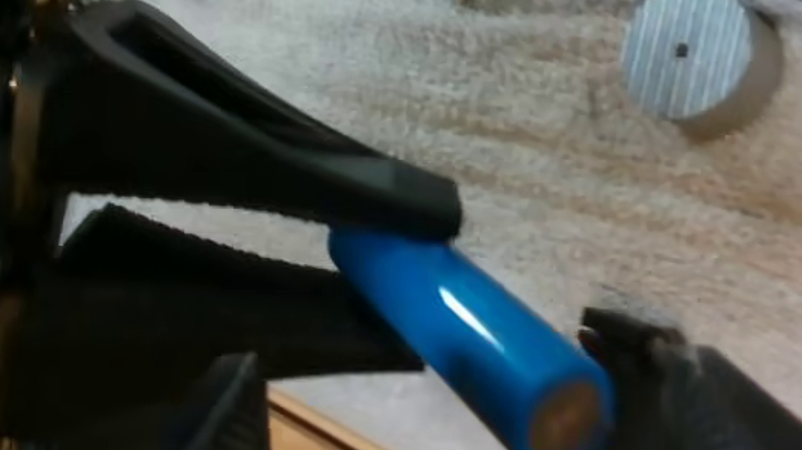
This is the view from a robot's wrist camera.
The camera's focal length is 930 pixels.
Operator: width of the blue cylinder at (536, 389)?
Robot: 1.7cm
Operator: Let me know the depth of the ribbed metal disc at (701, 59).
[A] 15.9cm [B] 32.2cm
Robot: [B]
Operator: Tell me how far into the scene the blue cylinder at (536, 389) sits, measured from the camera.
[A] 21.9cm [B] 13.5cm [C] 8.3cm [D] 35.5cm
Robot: [B]
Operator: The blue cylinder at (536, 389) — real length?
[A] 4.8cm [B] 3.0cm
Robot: [A]
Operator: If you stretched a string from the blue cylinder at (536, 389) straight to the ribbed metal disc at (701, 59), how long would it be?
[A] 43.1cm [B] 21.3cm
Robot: [B]
